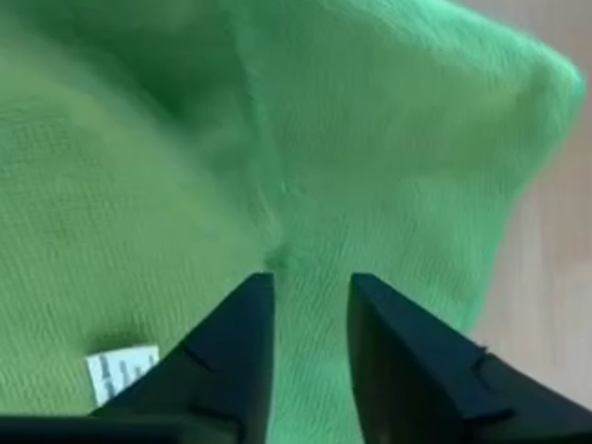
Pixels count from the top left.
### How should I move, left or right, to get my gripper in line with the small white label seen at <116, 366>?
To grasp the small white label seen at <116, 366>, the jaws have to slide left.

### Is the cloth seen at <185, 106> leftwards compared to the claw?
Yes

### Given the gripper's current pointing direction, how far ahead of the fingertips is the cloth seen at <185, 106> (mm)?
The along-axis distance from the fingertips to the cloth seen at <185, 106> works out to 87 mm.

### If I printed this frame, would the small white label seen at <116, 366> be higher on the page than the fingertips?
No.

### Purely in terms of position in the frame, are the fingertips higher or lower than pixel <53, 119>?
In the frame, the fingertips appear lower than pixel <53, 119>.

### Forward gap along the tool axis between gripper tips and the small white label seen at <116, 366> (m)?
Looking down the gripper's axis, the fingertips are behind the small white label seen at <116, 366> by 0.068 m.

